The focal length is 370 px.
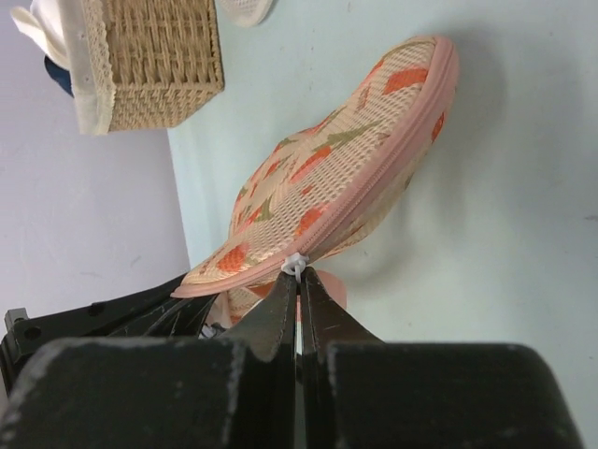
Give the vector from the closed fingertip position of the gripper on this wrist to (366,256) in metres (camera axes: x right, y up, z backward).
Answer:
(0.053, -0.007, -0.146)

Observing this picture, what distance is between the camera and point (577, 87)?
15.2cm

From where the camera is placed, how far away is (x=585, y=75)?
0.150m

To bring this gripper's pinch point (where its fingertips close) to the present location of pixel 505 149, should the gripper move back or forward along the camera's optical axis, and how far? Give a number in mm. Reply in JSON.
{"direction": "forward", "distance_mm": 34}

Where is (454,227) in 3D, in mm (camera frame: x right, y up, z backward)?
(91, 0, -218)

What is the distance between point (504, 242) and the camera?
193mm

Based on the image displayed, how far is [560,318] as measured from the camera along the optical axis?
0.175 meters

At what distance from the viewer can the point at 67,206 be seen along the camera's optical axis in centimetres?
79.6

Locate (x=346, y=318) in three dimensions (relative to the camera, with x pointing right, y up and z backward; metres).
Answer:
(0.010, -0.022, -0.087)

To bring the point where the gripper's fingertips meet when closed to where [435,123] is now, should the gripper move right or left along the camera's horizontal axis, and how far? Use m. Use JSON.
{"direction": "right", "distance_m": 0.054}

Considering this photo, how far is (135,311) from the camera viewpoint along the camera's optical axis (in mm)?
226

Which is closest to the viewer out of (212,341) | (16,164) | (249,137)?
(212,341)

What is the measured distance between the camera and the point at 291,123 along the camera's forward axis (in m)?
0.362

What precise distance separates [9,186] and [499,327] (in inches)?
35.73

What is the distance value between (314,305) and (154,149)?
890 millimetres

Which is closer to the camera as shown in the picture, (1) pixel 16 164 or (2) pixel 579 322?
(2) pixel 579 322

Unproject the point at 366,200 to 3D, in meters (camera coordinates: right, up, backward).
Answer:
(0.024, 0.010, -0.137)

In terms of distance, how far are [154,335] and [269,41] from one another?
0.300m

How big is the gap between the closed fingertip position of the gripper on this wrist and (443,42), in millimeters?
114

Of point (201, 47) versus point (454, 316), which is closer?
point (454, 316)

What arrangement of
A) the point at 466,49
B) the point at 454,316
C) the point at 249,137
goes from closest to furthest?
the point at 466,49 < the point at 454,316 < the point at 249,137

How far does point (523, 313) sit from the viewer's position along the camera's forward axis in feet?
0.624

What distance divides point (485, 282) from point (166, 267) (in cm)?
83.0

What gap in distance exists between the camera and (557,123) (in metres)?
0.161

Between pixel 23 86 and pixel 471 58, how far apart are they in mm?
899

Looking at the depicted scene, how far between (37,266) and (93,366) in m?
0.923

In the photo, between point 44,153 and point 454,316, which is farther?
point 44,153
